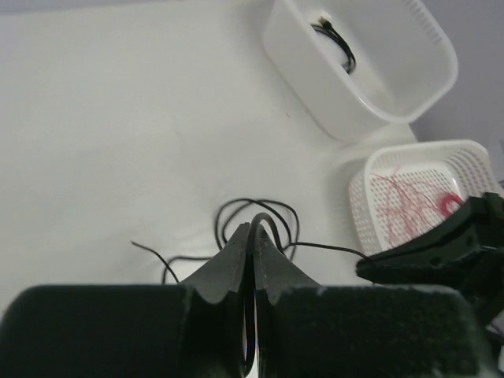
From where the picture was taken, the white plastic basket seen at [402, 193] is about 0.644 m away.
